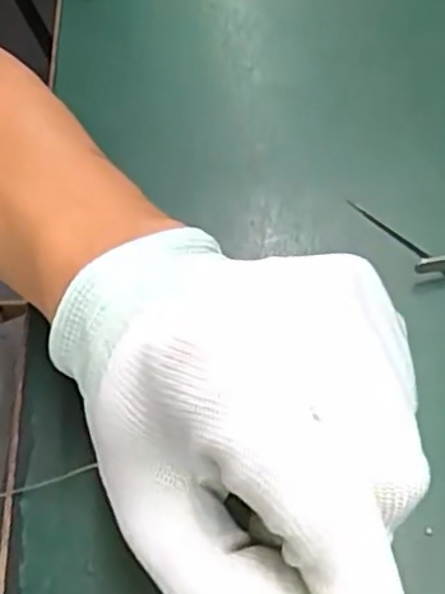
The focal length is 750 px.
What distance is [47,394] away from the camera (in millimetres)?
289

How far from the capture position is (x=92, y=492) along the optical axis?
26.8 centimetres

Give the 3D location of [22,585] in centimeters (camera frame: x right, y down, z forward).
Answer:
(-6.4, 9.2, 25.5)

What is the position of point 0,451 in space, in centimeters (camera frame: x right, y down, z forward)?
(-12.8, 8.8, 45.4)

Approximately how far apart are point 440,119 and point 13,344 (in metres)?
0.311

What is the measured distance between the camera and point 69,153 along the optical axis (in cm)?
27.9

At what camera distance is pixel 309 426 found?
15.7cm

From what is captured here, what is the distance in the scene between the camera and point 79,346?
0.226 metres

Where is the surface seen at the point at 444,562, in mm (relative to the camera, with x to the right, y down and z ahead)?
(70, 84, 246)

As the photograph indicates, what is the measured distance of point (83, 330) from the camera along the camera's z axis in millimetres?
223

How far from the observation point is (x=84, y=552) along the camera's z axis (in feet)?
0.848

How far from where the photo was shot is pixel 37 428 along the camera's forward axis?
285 mm

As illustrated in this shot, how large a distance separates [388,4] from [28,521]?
0.327 m

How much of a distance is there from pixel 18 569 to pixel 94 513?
2.9cm

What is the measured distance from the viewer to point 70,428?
283 mm

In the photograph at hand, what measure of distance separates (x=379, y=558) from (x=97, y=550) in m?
0.128

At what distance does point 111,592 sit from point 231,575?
9.2 cm

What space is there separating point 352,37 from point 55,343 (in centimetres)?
29.7
